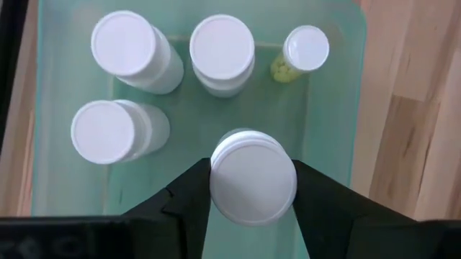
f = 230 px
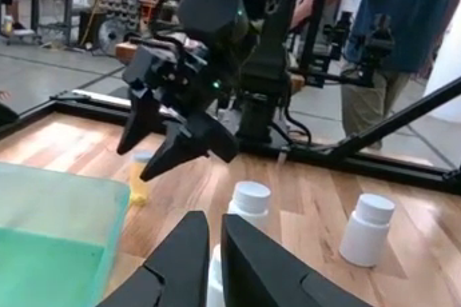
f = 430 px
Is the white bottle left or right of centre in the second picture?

Right

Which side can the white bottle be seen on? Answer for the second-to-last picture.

Left

